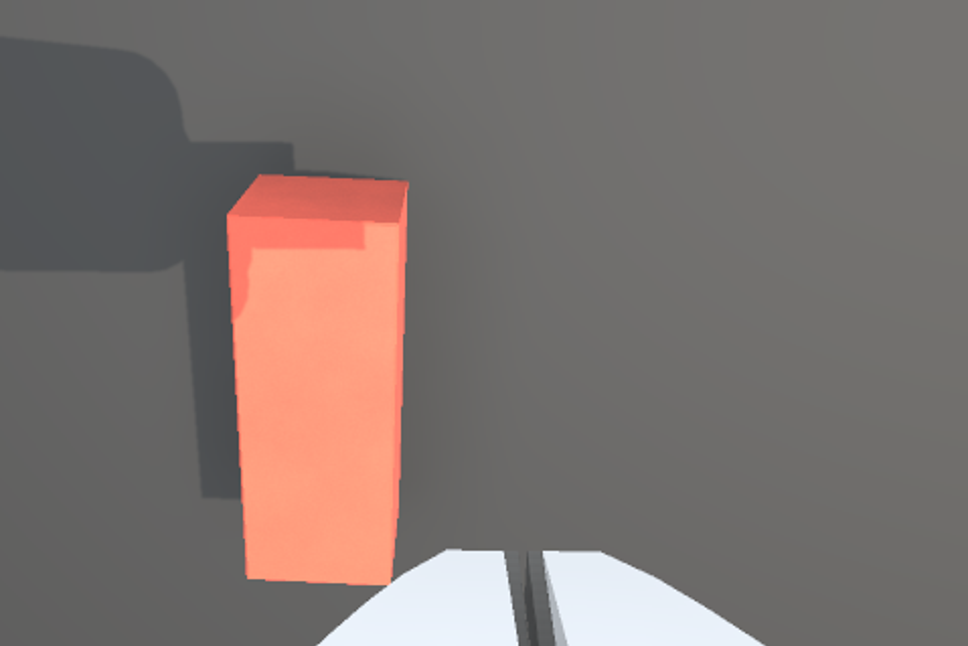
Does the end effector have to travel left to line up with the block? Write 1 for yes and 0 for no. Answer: 1
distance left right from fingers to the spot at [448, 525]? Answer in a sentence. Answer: Taken left-right from the claw, the spot at [448, 525] is located 0.8 cm left.
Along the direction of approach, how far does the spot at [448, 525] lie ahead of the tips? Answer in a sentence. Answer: The axial distance from the jaws to the spot at [448, 525] is 15.2 cm.
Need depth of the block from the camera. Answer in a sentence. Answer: The block lies at roughly 23.0 cm from the camera.
